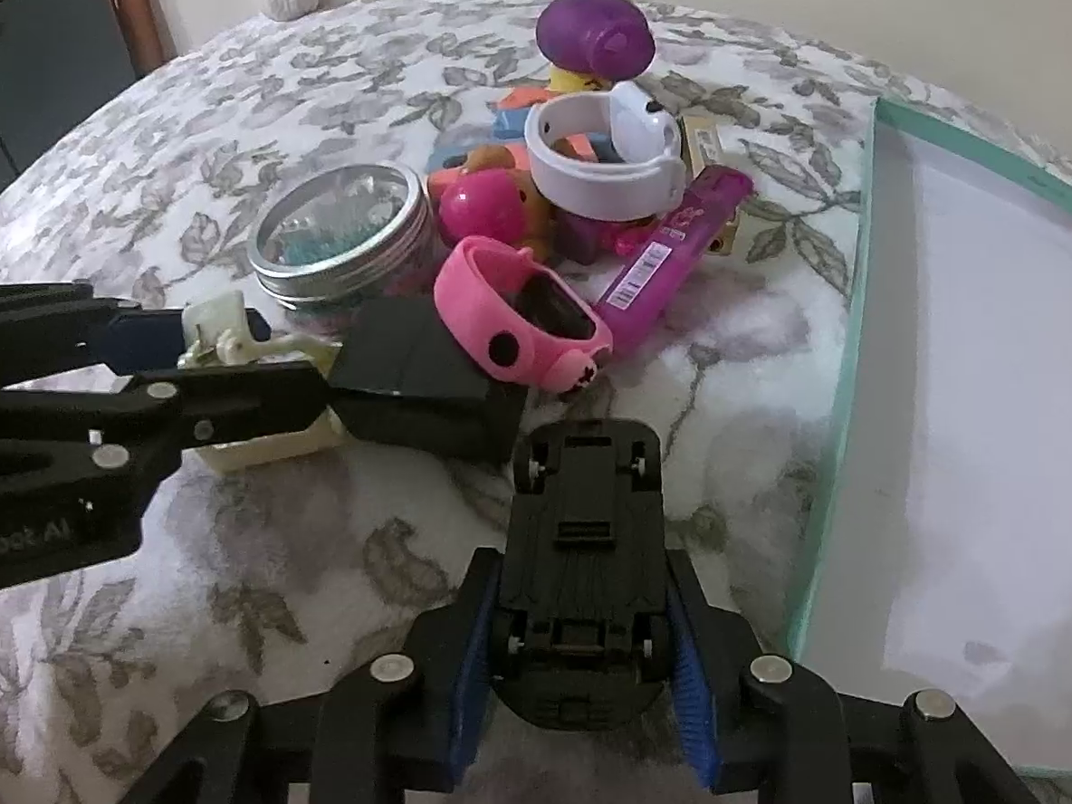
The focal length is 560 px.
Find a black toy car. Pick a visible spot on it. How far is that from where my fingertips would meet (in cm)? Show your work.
Where the fingertips would meet: pixel (578, 570), depth ≈ 12.9 cm
Black toy car: pixel (582, 559), depth ≈ 11.0 cm
Ahead = object depth − fingertip depth = 11.0 − 12.9 = -1.9 cm
Right of the fingertips ≈ 0.1 cm
Down from the fingertips ≈ -0.8 cm
Straight-line distance = √(ahead² + right² + down²) = √((-1.9)² + 0.1² + (-0.8)²) = 2.1 cm
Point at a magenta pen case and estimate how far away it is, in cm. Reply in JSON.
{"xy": [668, 255], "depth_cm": 17.2}
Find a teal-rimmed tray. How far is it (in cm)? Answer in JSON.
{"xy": [855, 363], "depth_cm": 13.4}
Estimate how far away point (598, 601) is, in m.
0.102
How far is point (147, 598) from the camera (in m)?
0.131
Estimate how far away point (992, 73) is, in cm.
30.2
